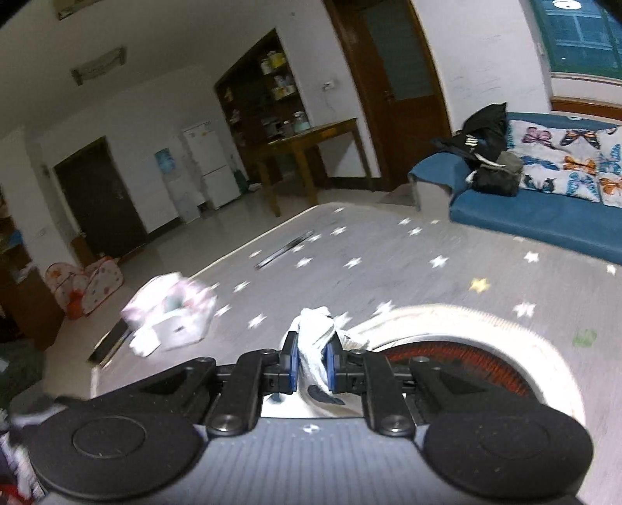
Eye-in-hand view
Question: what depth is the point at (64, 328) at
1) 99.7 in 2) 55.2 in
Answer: 1

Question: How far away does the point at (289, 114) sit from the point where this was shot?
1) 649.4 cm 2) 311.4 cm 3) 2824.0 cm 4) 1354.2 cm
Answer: 2

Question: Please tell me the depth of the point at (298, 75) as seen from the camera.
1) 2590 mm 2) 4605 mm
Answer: 1

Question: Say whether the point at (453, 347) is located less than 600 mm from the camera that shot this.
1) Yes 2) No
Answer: 1

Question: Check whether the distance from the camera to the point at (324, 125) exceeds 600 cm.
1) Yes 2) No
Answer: 2

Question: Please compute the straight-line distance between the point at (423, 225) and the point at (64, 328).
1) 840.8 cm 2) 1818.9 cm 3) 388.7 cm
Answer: 3

